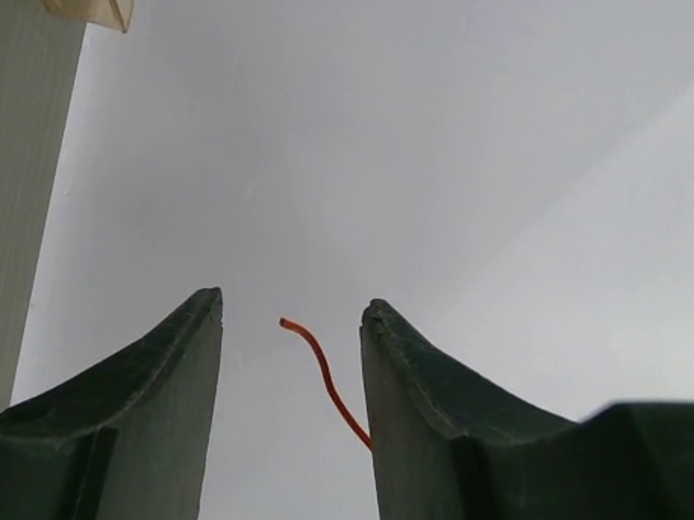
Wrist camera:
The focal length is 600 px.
Prompt: Estimate the camera's range to the spot at <547, 499>.
A. 0.090 meters B. 0.046 meters
Response: B.

Prompt: Estimate the real-world distance between the spot at <547, 499> and the spot at <100, 213>.
A. 0.397 meters B. 0.632 meters C. 0.249 meters
Response: B.

Prompt: If I'm looking through this camera, how far away is the spot at <91, 49>?
A. 0.604 meters B. 0.920 meters
Response: A.

Prompt: Give the 3D distance separating the spot at <341, 466> and the spot at <370, 190>.
A. 0.176 meters B. 0.303 meters C. 0.520 meters D. 0.103 meters
Response: B.

Prompt: The spot at <256, 443> from the spot at <91, 49>, distance?
A. 0.099 meters B. 0.214 meters C. 0.460 meters
Response: C.

Prompt: If I'm looking through this camera, how far away is the spot at <341, 466>?
A. 0.363 meters B. 0.200 meters C. 0.111 meters D. 0.659 meters
Response: D.

